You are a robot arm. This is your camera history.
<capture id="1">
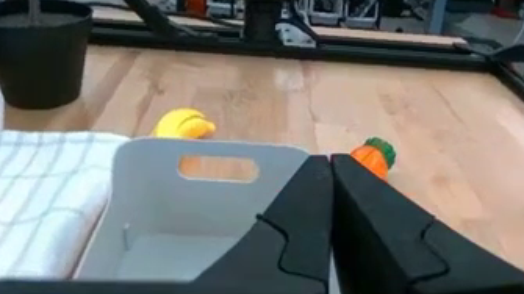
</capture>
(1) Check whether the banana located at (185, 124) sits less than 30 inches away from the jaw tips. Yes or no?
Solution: Yes.
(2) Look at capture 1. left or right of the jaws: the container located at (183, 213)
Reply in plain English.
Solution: Easy: left.
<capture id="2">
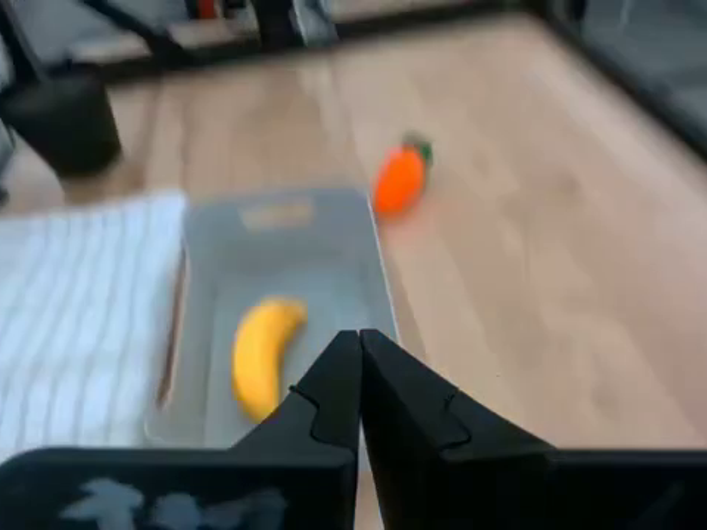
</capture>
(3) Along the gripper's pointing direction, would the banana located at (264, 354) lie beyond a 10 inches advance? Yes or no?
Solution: No.
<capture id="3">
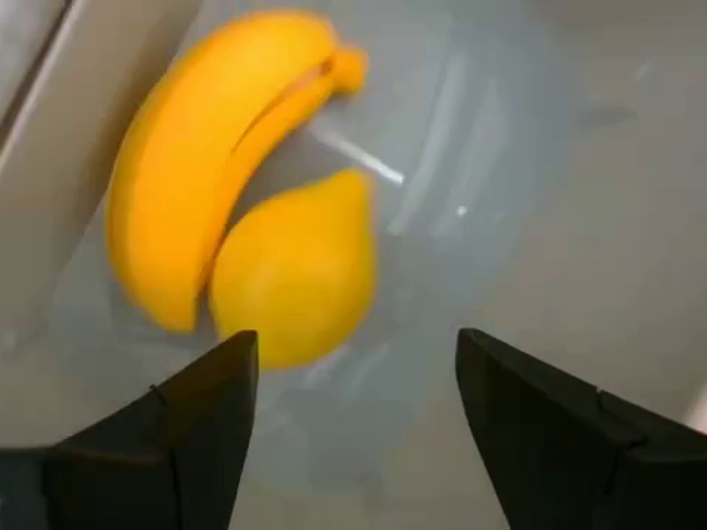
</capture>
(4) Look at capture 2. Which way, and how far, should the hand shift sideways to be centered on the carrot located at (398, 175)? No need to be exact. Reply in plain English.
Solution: Roughly 3 inches to the right.
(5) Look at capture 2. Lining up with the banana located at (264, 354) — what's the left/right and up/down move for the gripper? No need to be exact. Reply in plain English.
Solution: The move is 2 inches to the left and 4 inches down.
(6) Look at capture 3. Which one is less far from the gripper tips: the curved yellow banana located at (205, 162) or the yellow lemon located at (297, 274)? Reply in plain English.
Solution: Closest is the yellow lemon.
